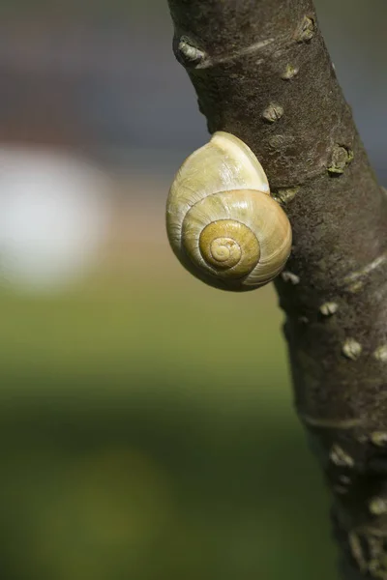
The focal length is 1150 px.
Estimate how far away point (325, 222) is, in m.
0.161
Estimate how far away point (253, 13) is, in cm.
14.4
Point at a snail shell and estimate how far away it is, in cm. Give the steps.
Position in the image: (226, 217)
Endpoints: (205, 145), (248, 288)
Apparent size = √((248 − 205)² + (288 − 145)²) = 149 px
Physical size ≈ 2.2 cm
Distance = focal length × physical size ÷ apparent size = 1150 × 2.2 ÷ 149 = 17.0 cm
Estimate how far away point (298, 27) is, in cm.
14.8
